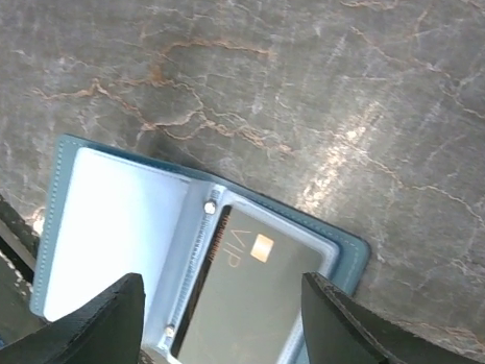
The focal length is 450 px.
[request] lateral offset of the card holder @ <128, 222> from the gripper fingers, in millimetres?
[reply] 46 millimetres to the left.
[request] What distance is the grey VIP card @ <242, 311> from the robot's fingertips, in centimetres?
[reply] Roughly 6.3 centimetres.
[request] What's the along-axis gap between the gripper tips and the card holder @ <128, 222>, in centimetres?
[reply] Roughly 5.9 centimetres.
